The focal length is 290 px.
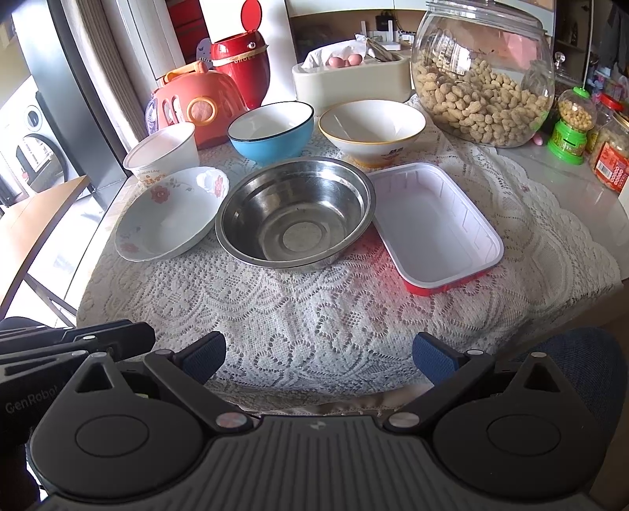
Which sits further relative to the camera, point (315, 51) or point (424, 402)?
point (315, 51)

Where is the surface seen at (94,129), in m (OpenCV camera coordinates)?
(-1.244, -0.747, 1.141)

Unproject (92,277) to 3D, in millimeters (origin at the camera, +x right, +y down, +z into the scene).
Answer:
(-363, 21, 368)

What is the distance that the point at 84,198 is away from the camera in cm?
145.1

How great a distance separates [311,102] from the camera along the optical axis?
52.1cm

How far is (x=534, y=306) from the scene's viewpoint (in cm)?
22.3

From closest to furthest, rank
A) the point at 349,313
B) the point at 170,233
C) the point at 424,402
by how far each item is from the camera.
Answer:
the point at 424,402
the point at 349,313
the point at 170,233

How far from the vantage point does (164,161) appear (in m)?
0.405

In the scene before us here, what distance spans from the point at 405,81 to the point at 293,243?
17.28 inches

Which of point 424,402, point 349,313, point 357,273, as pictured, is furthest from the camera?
point 357,273

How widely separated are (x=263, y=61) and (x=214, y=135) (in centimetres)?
91.9

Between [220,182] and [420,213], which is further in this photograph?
[220,182]

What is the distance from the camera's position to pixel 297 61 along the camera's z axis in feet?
4.628

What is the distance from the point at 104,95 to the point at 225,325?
5.297ft

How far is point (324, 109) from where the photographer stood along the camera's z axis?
532 millimetres

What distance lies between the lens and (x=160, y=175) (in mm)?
421

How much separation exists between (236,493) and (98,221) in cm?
170.6

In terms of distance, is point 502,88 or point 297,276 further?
point 502,88

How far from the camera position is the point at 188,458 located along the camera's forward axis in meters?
0.039

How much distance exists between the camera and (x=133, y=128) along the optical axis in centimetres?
129.0

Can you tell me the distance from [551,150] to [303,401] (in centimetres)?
61.1

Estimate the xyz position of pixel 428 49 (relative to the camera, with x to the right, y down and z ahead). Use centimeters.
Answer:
(19.5, -38.2, 39.0)

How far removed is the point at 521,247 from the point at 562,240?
77 millimetres
